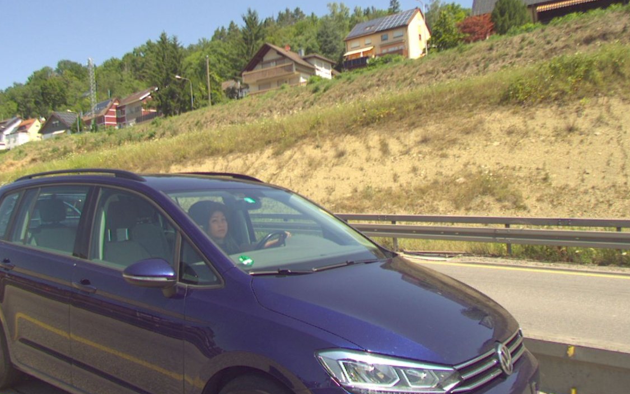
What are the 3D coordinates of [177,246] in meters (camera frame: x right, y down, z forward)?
(-1.19, 0.41, 4.66)

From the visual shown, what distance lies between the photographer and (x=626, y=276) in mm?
10049

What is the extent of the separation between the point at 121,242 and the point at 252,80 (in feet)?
237

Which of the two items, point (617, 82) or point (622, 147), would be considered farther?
point (617, 82)

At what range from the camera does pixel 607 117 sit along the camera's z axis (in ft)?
61.0

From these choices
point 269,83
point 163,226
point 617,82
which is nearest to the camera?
point 163,226

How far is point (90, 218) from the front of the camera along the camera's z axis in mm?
3319

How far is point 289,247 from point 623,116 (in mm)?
17320

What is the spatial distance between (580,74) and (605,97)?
1.65 meters

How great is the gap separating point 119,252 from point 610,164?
15.0 meters

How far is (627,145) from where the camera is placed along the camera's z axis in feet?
56.0

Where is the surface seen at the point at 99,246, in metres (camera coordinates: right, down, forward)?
(-2.19, 0.49, 5.47)

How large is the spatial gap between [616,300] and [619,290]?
904 millimetres

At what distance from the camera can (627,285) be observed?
9.22m

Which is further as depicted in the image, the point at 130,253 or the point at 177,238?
the point at 130,253

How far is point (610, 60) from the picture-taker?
69.4ft

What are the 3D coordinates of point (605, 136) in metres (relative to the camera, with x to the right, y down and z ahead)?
(8.58, -1.78, 17.77)

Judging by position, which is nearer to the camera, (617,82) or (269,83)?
(617,82)

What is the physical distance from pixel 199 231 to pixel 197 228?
7 centimetres

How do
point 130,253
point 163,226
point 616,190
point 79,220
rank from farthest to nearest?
point 616,190 > point 130,253 > point 163,226 > point 79,220

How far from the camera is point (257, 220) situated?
4.52 meters

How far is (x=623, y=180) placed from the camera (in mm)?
15872

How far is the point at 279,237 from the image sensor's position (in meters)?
4.44
